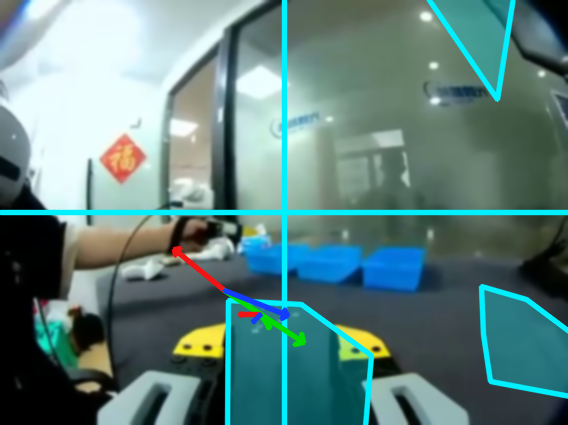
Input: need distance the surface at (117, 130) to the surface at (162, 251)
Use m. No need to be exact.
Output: 1.71 metres.
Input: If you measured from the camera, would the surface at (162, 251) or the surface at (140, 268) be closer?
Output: The surface at (162, 251).
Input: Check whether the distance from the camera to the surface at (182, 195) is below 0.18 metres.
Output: No.
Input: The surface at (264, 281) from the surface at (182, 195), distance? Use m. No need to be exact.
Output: 0.27 metres.
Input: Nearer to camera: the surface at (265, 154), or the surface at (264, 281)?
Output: The surface at (264, 281).
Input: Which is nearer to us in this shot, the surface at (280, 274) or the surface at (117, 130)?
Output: The surface at (280, 274).
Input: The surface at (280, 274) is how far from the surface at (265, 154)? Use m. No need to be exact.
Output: 0.59 metres.
